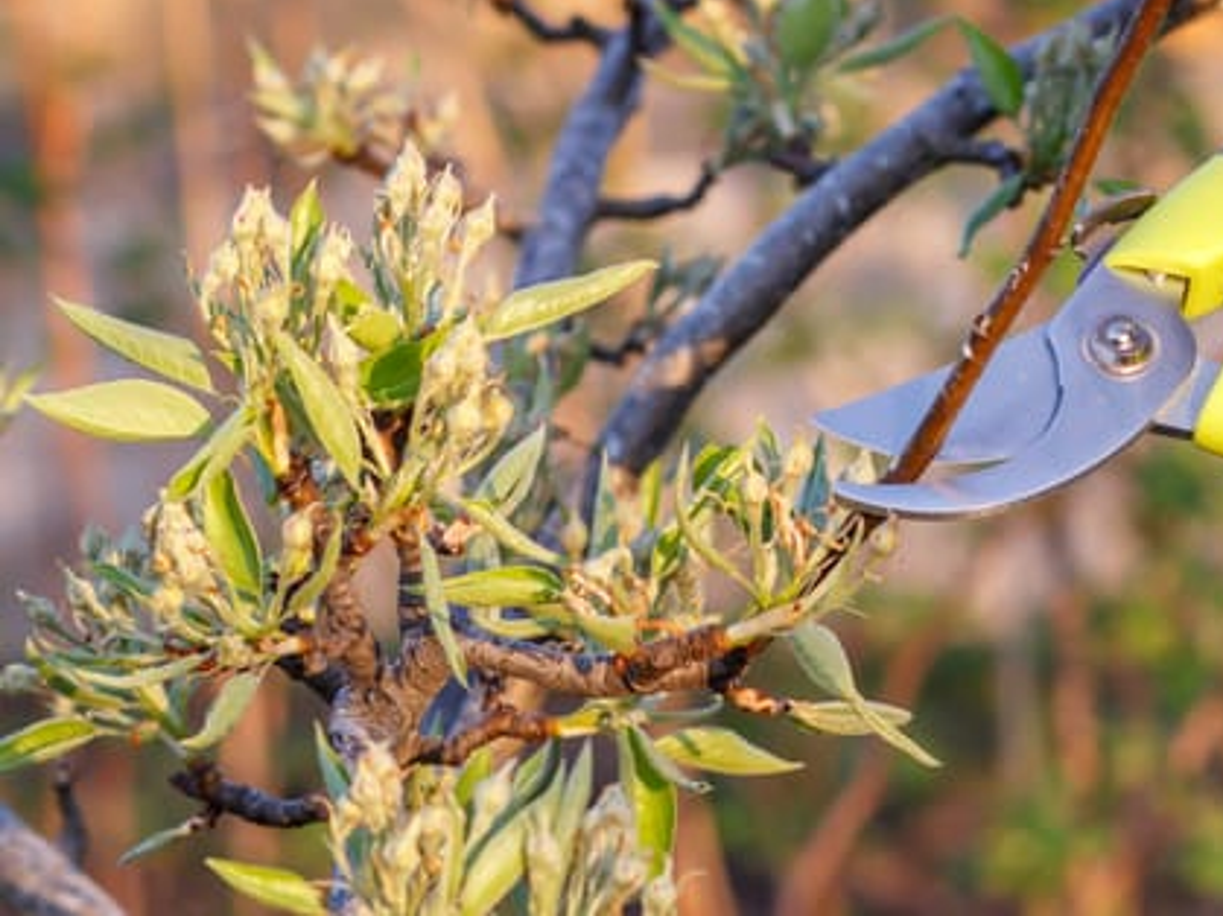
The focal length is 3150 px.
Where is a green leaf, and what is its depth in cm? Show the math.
Position in the image: (124, 409)
Edge pixels: (27, 404), (208, 418)
Apparent size = sqrt((208 - 27)^2 + (418 - 404)^2) = 182 px
Real size ≈ 3.2 cm
Distance = focal length * real size / apparent size = 3150 * 3.2 / 182 = 55.4 cm
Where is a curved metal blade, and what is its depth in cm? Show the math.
Position in the image: (1075, 415)
Edge pixels: (912, 517), (1180, 319)
Apparent size = sqrt((1180 - 912)^2 + (517 - 319)^2) = 333 px
Real size ≈ 6.5 cm
Distance = focal length * real size / apparent size = 3150 * 6.5 / 333 = 61.5 cm
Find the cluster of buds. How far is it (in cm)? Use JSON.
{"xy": [777, 45], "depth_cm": 79.0}
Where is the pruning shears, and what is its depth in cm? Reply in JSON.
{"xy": [1154, 342], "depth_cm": 62.4}
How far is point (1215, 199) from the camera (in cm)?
63.8
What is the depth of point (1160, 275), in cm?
63.5
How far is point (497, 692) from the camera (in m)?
0.626
